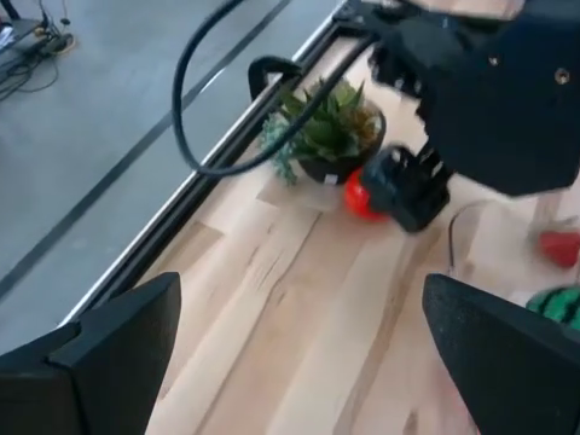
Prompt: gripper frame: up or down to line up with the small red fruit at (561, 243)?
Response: Down

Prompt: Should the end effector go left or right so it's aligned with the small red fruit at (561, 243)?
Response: Right

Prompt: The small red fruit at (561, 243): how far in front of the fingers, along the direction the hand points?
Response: 21 cm

